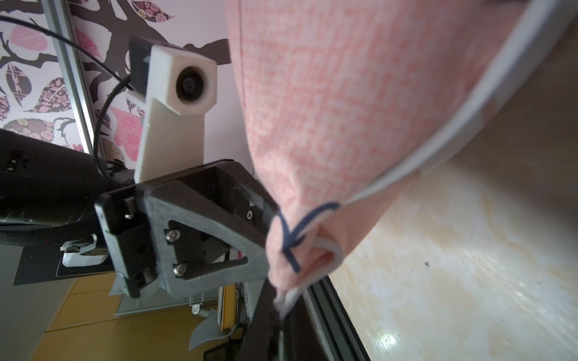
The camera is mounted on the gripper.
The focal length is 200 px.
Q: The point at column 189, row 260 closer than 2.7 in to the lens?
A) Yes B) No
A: B
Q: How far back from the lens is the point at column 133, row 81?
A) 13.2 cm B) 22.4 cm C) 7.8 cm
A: A
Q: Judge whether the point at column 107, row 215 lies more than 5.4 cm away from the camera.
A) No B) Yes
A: B
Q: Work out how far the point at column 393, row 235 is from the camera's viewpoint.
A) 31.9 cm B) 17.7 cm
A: B
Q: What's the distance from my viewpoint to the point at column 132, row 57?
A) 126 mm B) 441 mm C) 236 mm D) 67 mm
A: A
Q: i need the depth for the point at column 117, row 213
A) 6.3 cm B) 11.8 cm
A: B
